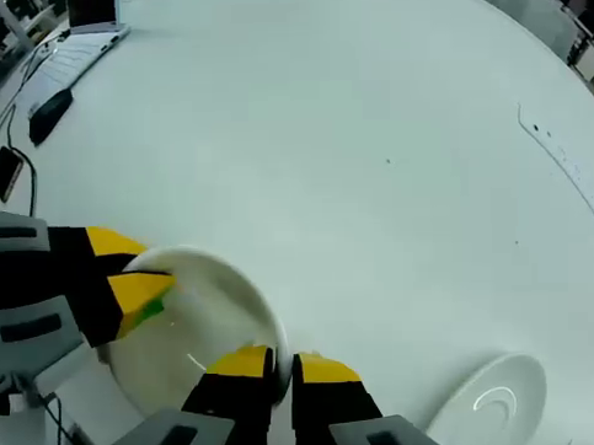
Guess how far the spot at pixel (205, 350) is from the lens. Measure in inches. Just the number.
4.9
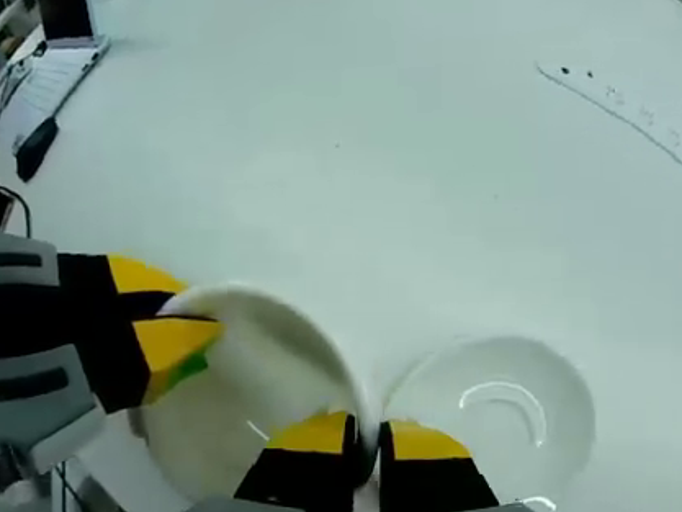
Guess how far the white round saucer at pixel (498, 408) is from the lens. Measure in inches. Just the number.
7.8
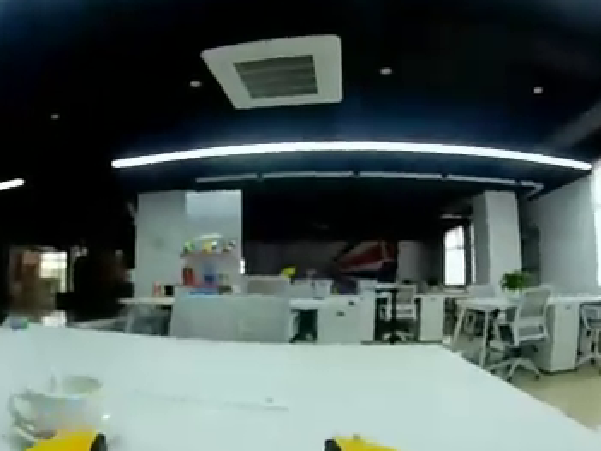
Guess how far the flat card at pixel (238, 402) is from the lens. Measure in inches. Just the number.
21.0
